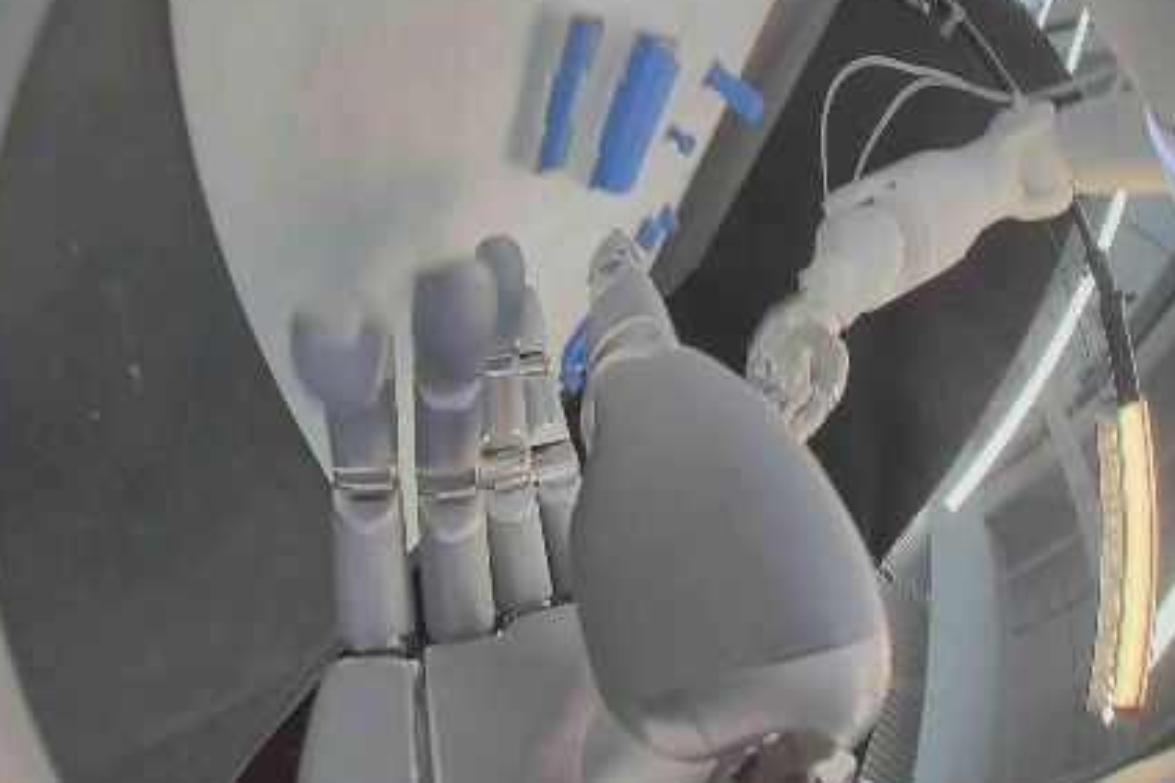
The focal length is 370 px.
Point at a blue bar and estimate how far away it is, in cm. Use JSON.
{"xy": [651, 73], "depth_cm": 14.0}
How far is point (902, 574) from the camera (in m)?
1.32
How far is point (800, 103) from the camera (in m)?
0.59
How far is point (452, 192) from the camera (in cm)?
12.7
